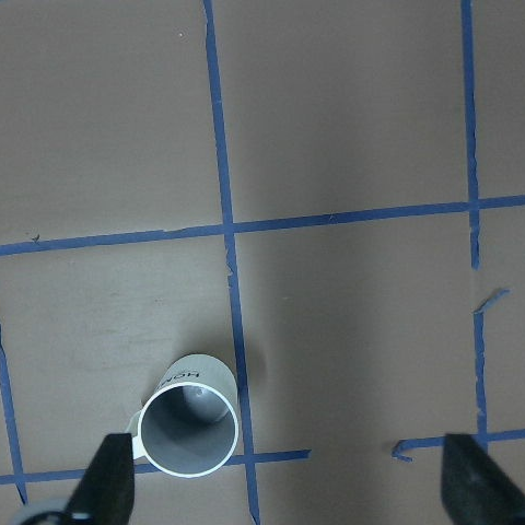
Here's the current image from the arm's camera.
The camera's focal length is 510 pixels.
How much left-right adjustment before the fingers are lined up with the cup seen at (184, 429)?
0.075 meters to the left

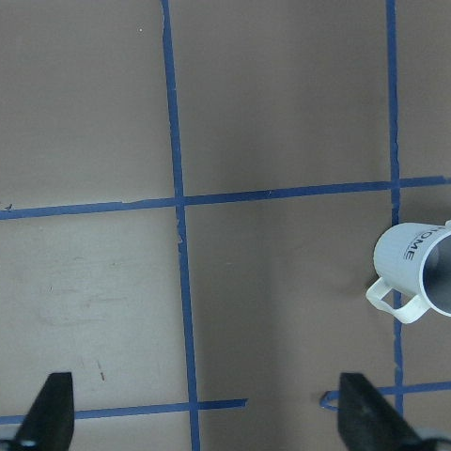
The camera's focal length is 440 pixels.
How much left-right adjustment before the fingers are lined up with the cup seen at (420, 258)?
0.215 meters to the right

